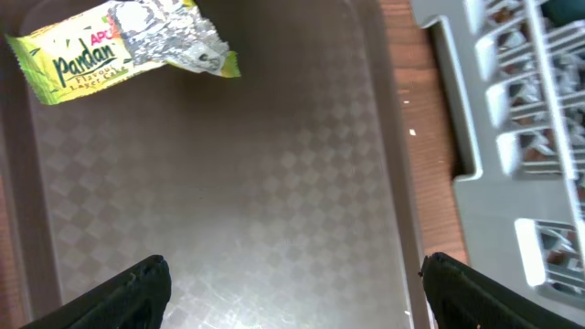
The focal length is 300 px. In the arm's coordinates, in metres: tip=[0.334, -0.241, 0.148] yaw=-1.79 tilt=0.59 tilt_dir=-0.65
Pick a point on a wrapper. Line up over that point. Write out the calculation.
Wrapper: at (86, 53)
Where the gripper would land: (243, 219)
Gap right in the picture ≈ -0.116 m
Gap up in the picture ≈ 0.122 m
Picture right, in the arm's axes = (cos(yaw), sin(yaw)) = (cos(-1.79), sin(-1.79)) = (-0.217, -0.976)
Picture up, in the arm's axes = (-sin(yaw), cos(yaw)) = (0.976, -0.217)
Move = gap right · picture right + gap up · picture up = -0.116 · (-0.217, -0.976) + 0.122 · (0.976, -0.217) = (0.144, 0.087) m
New position = tip + move = (0.334, -0.241) + (0.144, 0.087) = (0.478, -0.154) m
Length of the move = √(0.144² + 0.087²) = 0.168 m
Lined up before the move (within 0.02 m)? 0.168 ≥ 0.02, so no
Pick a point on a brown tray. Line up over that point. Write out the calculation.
Brown tray: at (239, 175)
Where the gripper would land: (243, 219)
Gap right in the picture ≈ -0.004 m
Gap up in the picture ≈ 0.036 m
Picture right, in the arm's axes = (cos(yaw), sin(yaw)) = (cos(-1.79), sin(-1.79)) = (-0.217, -0.976)
Picture up, in the arm's axes = (-sin(yaw), cos(yaw)) = (0.976, -0.217)
Move = gap right · picture right + gap up · picture up = -0.004 · (-0.217, -0.976) + 0.036 · (0.976, -0.217) = (0.036, -0.004) m
New position = tip + move = (0.334, -0.241) + (0.036, -0.004) = (0.370, -0.245) m
Length of the move = √(0.036² + (-0.004)²) = 0.036 m
Lined up before the move (within 0.02 m)? 0.036 ≥ 0.02, so no
